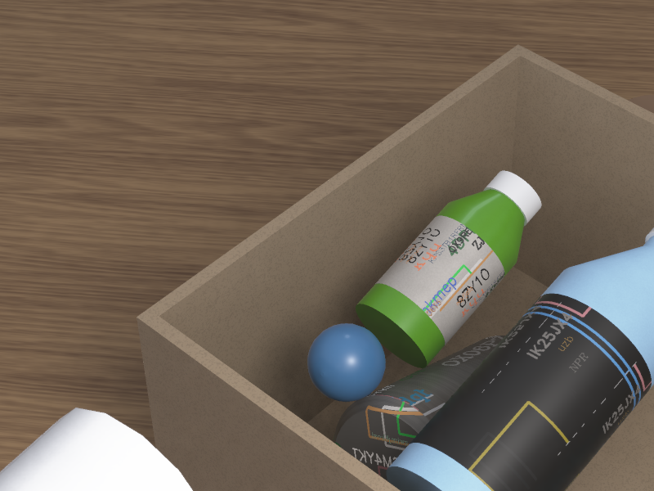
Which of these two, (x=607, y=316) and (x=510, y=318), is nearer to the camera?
(x=607, y=316)

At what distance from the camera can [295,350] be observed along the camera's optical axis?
0.906m

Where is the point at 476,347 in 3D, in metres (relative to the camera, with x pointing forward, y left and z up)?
(0.866, -0.080, -0.055)

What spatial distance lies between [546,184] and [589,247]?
4.7cm

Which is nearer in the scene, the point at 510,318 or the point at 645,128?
the point at 645,128

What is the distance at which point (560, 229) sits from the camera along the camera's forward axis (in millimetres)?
995

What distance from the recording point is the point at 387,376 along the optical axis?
98.2 centimetres

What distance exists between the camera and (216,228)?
1086mm

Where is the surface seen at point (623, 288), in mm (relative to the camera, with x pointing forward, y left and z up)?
(756, -139, -20)

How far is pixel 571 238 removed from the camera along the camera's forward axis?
3.256ft

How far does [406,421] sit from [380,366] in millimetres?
32

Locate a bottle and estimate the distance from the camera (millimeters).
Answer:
[449, 270], 838 millimeters

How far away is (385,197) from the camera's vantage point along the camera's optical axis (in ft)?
2.952

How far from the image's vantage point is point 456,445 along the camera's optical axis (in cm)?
72.3

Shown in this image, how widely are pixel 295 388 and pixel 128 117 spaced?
1.079ft

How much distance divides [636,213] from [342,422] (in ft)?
0.763

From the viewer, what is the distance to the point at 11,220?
1.096m

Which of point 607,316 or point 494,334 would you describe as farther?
point 494,334
